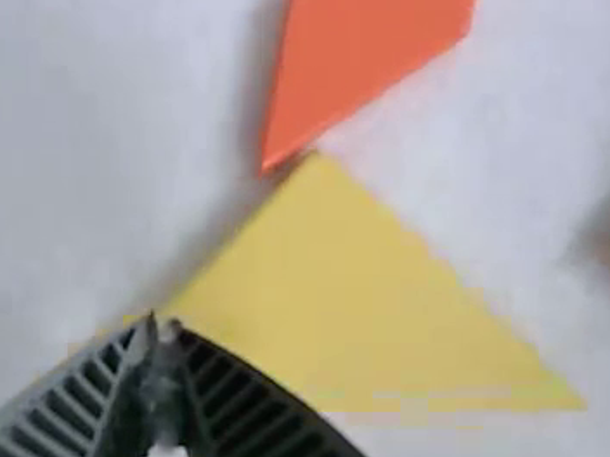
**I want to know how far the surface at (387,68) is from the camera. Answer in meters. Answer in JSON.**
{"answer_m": 0.147}

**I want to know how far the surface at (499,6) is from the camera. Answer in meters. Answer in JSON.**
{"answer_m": 0.159}

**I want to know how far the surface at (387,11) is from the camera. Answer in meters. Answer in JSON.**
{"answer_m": 0.148}

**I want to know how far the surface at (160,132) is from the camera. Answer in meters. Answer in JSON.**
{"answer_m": 0.152}

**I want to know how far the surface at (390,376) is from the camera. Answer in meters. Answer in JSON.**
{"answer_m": 0.146}

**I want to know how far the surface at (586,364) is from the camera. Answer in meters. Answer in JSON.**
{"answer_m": 0.159}

